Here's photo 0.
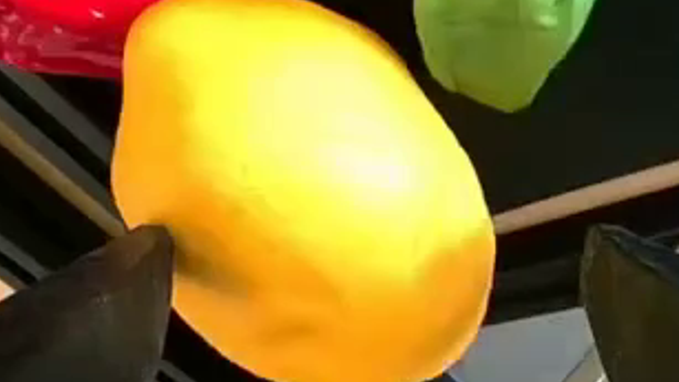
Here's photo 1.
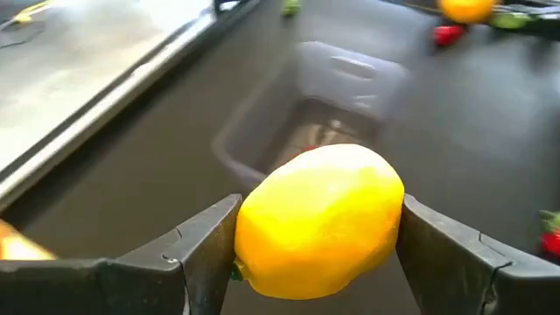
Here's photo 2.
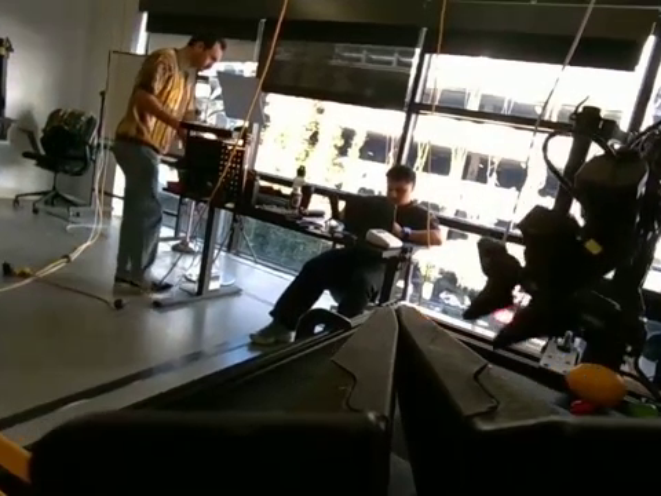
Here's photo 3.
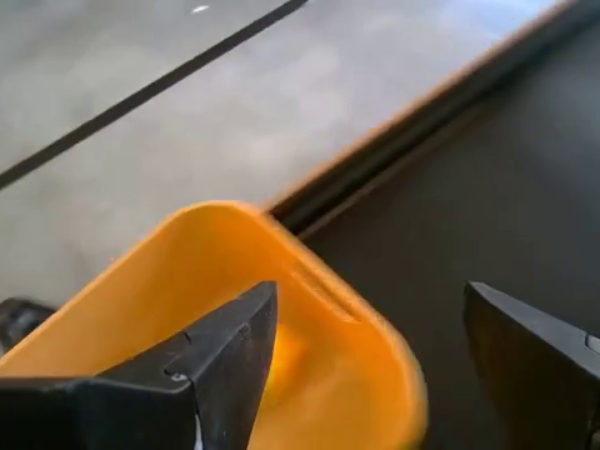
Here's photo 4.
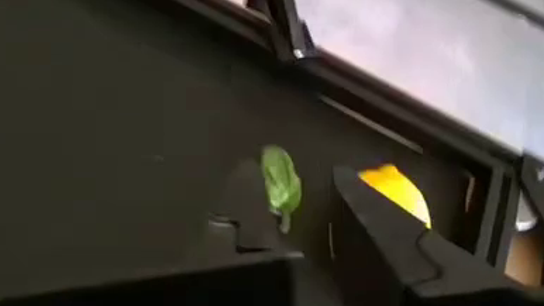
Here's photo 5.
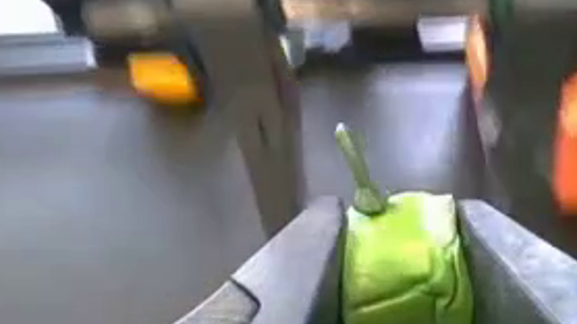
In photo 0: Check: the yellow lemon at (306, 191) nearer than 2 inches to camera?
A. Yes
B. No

B

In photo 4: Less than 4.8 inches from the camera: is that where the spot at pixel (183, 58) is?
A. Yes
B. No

B

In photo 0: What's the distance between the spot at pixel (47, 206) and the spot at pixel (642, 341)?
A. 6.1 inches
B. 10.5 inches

A

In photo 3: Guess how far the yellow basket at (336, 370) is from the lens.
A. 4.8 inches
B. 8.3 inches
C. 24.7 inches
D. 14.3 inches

B

